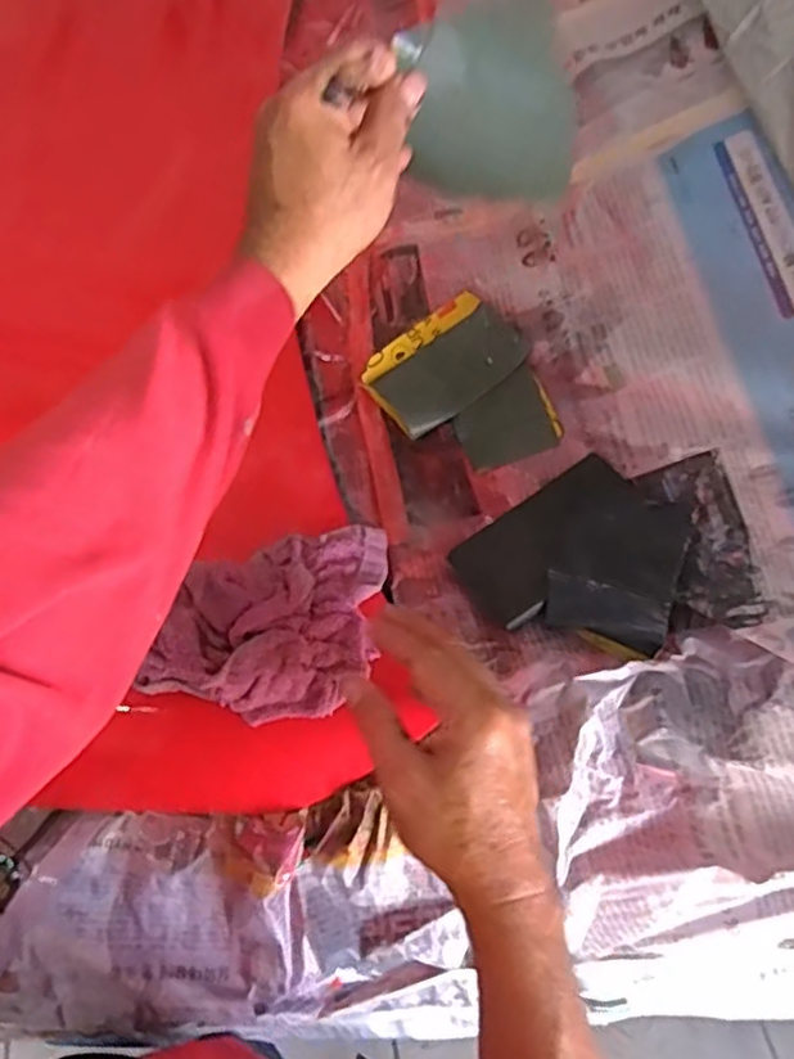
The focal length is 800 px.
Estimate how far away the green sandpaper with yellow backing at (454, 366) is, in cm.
59.6
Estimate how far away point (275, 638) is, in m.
0.477
